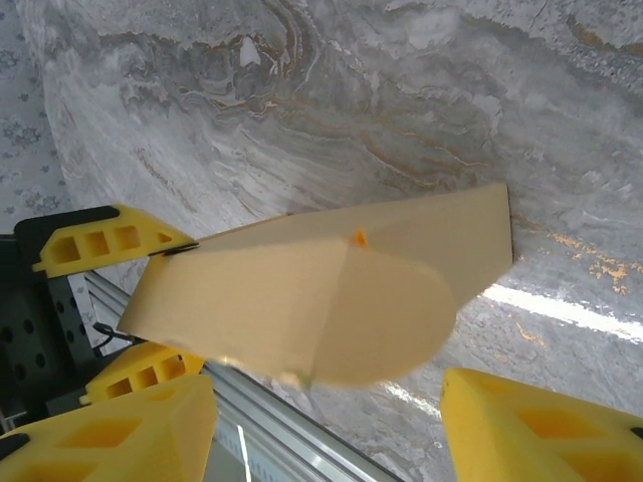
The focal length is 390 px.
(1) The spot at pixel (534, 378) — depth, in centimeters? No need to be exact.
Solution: 19 centimeters
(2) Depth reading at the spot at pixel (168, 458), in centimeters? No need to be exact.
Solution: 7 centimeters
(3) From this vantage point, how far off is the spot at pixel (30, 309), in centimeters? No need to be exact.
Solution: 18 centimeters
